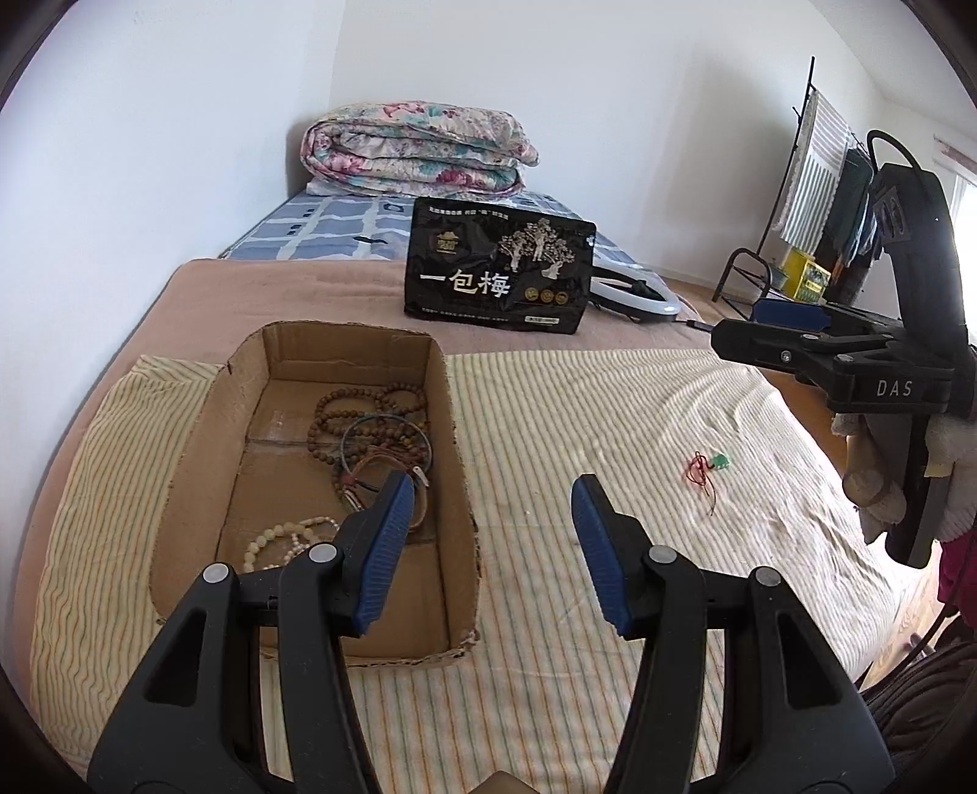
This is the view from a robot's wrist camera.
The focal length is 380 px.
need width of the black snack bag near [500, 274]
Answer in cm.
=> 14.9 cm
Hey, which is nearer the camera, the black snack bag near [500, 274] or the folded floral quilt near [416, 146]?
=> the black snack bag
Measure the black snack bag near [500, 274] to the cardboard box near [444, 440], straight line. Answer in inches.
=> 10.5 in
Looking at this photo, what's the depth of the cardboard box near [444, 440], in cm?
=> 26.0 cm
